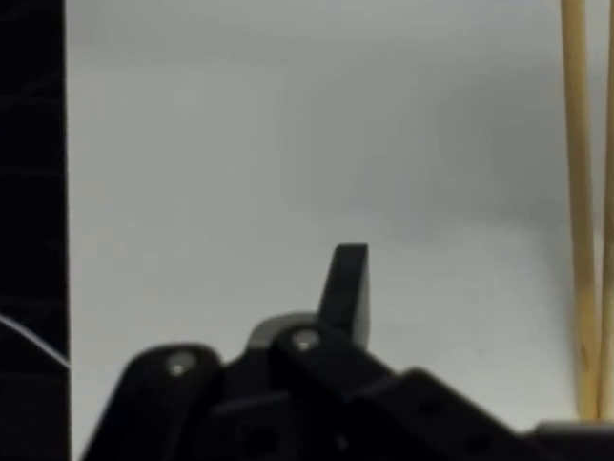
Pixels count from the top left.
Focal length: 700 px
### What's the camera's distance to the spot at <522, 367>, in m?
The spot at <522, 367> sits 0.182 metres from the camera.

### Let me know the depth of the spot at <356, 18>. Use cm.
The spot at <356, 18> has a depth from the camera of 18.6 centimetres.

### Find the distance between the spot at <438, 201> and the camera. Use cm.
The depth of the spot at <438, 201> is 18.5 centimetres.

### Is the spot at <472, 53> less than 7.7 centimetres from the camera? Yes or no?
no

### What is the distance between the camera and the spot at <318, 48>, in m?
In this image, the depth of the spot at <318, 48> is roughly 0.190 metres.

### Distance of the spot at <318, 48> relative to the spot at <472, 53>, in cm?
From the spot at <472, 53> to the spot at <318, 48> it is 4.2 centimetres.

